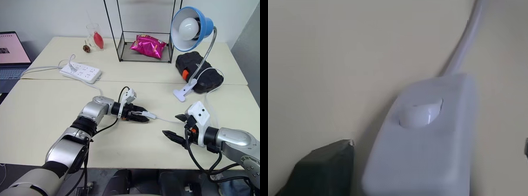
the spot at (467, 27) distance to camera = 175 mm
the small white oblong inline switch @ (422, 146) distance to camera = 88 mm
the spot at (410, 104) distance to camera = 105 mm
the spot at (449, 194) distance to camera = 78 mm
